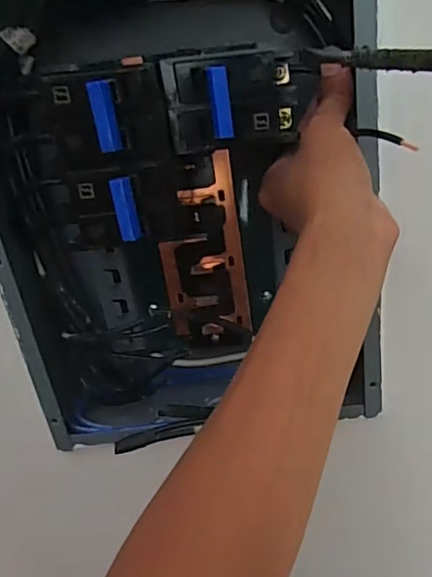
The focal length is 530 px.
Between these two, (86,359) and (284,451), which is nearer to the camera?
(284,451)

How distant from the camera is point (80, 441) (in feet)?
1.33

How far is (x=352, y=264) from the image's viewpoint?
26.9 cm

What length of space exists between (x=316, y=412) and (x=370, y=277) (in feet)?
0.26

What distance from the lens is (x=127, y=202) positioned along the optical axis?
1.067 feet

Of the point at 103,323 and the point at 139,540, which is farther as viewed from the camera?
the point at 103,323

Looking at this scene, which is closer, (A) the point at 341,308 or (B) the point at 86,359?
(A) the point at 341,308

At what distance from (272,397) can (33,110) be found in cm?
26.1

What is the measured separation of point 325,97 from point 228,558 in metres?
0.26

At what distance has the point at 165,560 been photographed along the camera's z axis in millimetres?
217

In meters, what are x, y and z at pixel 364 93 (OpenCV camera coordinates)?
(0.087, -0.110, 0.312)

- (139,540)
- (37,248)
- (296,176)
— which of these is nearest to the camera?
(139,540)

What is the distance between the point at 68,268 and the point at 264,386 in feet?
0.74

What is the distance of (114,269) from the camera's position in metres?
0.42

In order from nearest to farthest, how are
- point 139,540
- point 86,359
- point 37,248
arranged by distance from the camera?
point 139,540, point 37,248, point 86,359

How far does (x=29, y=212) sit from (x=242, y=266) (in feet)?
0.51

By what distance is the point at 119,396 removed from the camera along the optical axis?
44.5cm

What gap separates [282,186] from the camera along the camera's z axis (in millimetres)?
318

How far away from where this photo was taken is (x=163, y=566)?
0.22m

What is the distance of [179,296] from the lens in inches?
17.04

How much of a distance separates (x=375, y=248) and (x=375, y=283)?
19mm

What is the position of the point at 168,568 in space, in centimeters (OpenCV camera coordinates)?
(-2.0, 11.8, 21.5)

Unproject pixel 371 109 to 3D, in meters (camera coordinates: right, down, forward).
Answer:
(0.092, -0.102, 0.315)
